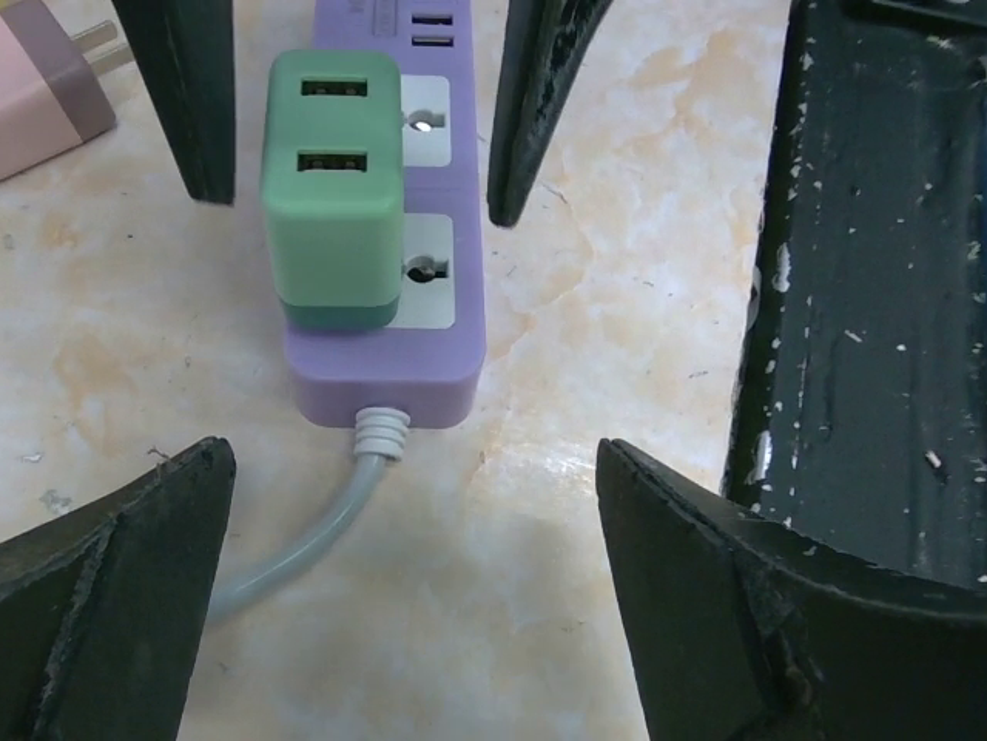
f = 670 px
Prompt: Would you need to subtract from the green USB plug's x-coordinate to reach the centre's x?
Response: No.

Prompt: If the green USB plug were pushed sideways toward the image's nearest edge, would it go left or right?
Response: Left.

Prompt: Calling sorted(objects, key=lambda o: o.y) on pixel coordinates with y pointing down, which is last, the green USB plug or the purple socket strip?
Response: The purple socket strip.

